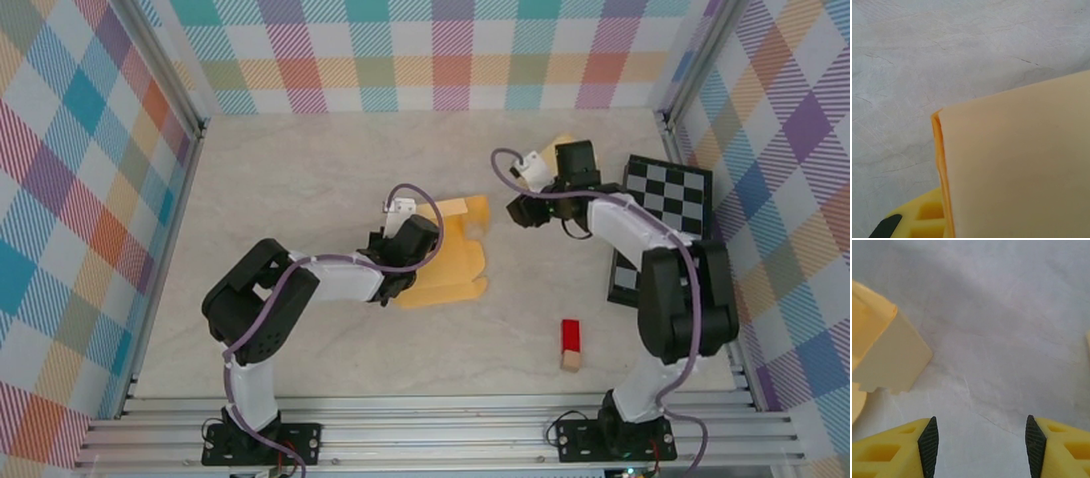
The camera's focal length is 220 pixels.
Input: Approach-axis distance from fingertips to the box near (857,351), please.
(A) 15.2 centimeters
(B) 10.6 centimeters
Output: B
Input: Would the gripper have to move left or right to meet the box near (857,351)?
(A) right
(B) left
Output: B
